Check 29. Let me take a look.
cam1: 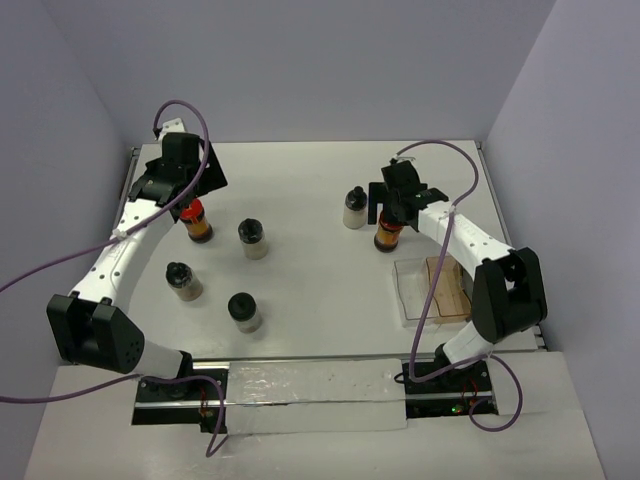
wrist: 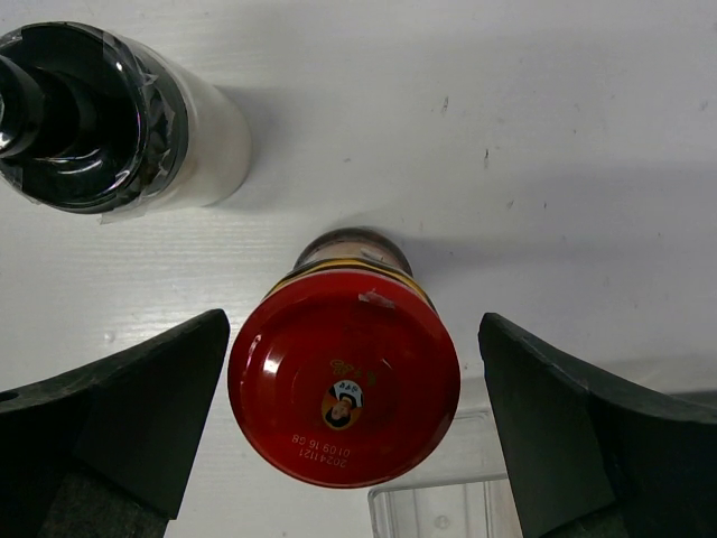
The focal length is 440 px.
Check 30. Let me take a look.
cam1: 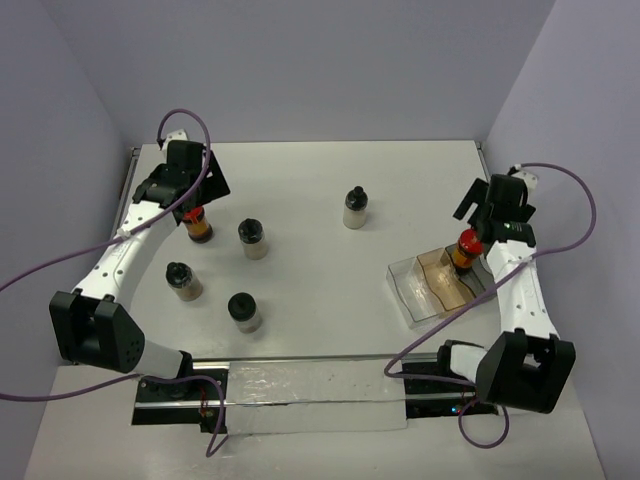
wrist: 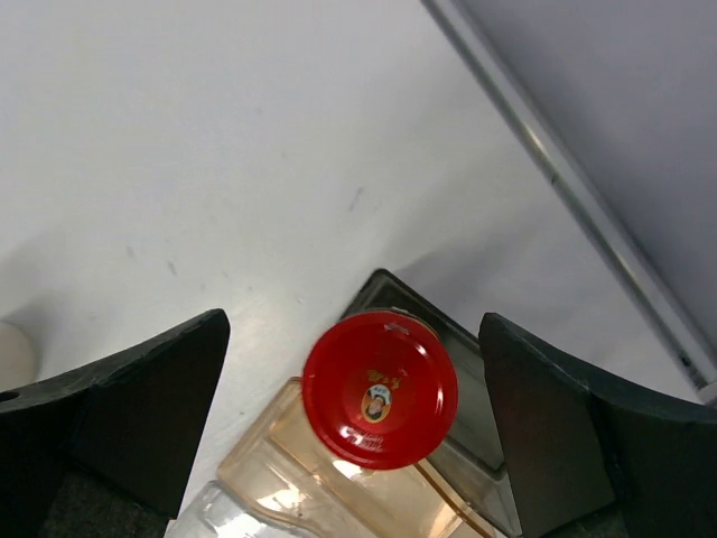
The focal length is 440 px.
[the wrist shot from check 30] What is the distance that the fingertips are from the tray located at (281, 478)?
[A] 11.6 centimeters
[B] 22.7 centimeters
B
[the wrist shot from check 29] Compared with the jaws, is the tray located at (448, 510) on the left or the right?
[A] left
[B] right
B
